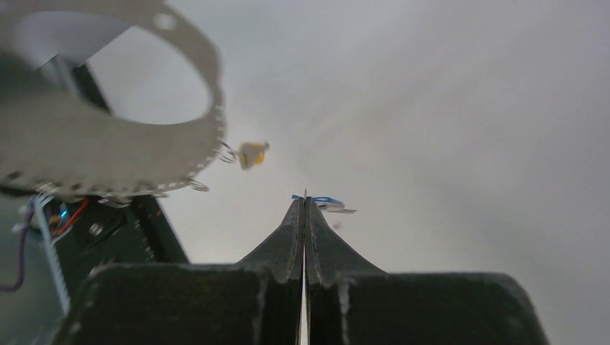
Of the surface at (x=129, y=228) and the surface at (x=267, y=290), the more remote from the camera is the surface at (x=129, y=228).
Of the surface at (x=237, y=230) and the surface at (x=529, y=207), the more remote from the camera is the surface at (x=237, y=230).
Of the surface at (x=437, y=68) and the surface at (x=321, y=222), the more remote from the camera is the surface at (x=437, y=68).
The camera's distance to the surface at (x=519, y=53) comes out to thirty-seven centimetres.
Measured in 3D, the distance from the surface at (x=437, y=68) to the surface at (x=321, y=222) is thirty-five centimetres.
